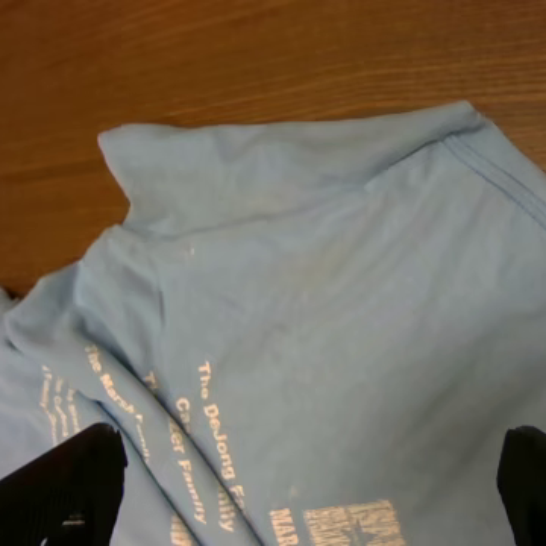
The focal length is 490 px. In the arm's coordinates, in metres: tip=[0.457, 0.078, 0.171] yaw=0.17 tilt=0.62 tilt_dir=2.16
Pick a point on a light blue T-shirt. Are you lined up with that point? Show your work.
Light blue T-shirt: at (354, 301)
Spot straight below the gripper: (405, 379)
Offset right in the picture ≈ -0.028 m
Offset up in the picture ≈ 0.042 m
Picture right, in the arm's axes = (cos(yaw), sin(yaw)) = (cos(0.17), sin(0.17)) = (0.986, 0.169)
Picture up, in the arm's axes = (-sin(yaw), cos(yaw)) = (-0.169, 0.986)
Move = offset right × picture right + offset up × picture up = -0.028 × (0.986, 0.169) + 0.042 × (-0.169, 0.986) = (-0.035, 0.037) m
Goal = tip + move = (0.457, 0.078) + (-0.035, 0.037) = (0.422, 0.115) m
Distance to move = √((-0.035)² + 0.037²) = 0.051 m
Lined up (within 0.02 m)? 0.051 ≥ 0.02, so no
